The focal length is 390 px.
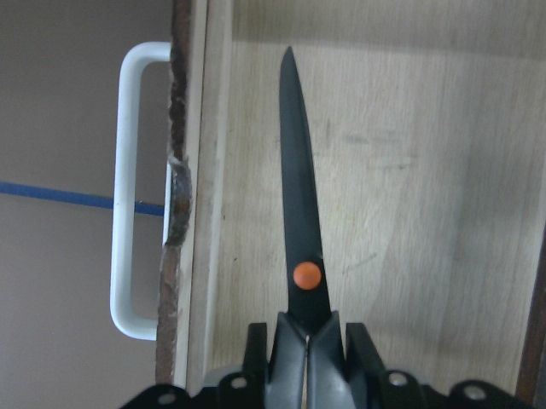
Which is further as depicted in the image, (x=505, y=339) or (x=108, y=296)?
(x=108, y=296)

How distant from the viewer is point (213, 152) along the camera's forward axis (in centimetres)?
22.2

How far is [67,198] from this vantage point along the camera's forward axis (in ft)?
1.153

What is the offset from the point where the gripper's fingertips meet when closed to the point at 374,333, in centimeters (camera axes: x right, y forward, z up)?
(5.4, 10.8, -3.0)

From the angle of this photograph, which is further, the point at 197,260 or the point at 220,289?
the point at 220,289

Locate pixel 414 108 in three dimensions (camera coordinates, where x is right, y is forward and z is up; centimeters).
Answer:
(8.9, 25.6, 6.2)

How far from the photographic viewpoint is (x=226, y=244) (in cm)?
26.4

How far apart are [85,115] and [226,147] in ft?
0.543

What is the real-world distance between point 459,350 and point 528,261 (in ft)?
0.253

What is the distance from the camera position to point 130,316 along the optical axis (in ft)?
0.756

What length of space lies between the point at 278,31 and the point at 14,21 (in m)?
0.239

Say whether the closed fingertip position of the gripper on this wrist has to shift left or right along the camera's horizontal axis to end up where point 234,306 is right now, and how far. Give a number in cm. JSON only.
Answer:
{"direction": "left", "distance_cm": 4.1}

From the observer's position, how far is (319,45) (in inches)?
9.94

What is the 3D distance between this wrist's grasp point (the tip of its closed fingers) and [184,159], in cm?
10.4

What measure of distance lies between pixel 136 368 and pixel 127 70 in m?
0.286

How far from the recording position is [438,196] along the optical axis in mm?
261

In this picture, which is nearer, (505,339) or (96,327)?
(505,339)

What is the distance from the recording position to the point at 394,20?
9.90 inches

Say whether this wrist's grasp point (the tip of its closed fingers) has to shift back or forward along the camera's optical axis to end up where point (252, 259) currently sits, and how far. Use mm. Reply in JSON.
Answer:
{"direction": "forward", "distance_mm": 104}

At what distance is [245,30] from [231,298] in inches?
6.93

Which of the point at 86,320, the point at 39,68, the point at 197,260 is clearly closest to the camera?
the point at 197,260

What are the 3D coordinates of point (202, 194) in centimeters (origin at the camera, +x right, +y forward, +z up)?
(-4.2, 22.3, 0.5)

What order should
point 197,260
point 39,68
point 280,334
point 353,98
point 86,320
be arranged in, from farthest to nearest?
point 86,320
point 39,68
point 353,98
point 197,260
point 280,334

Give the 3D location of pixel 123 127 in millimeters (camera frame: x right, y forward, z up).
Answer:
(-86, 221, 43)

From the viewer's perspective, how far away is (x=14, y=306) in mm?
356

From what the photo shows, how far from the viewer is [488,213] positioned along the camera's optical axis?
0.263m

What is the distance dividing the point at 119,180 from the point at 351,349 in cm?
15.5
